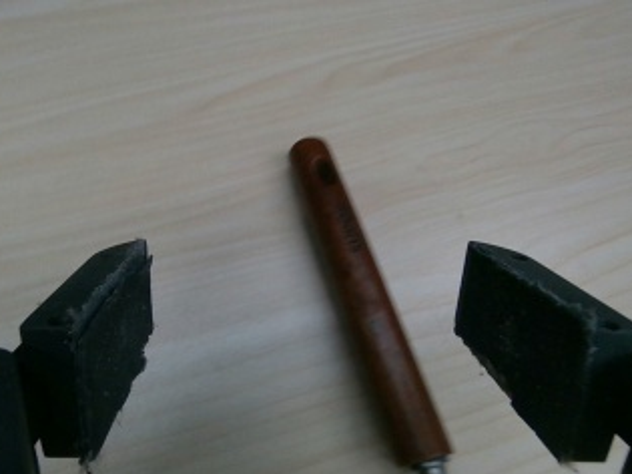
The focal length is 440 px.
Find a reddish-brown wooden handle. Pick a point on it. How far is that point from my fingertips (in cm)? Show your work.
Where the fingertips would meet: at (304, 270), depth ≈ 11.4 cm
Reddish-brown wooden handle: at (366, 306), depth ≈ 14.5 cm
Ahead = object depth - fingertip depth = 14.5 - 11.4 = 3.1 cm
Right of the fingertips ≈ 2.3 cm
Down from the fingertips ≈ 1.4 cm
Straight-line distance = sqrt(ahead^2 + right^2 + down^2) = sqrt(3.1^2 + 2.3^2 + 1.4^2) = 4.1 cm
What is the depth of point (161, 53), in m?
0.222
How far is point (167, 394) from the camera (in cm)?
14.2
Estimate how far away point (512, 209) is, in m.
0.184
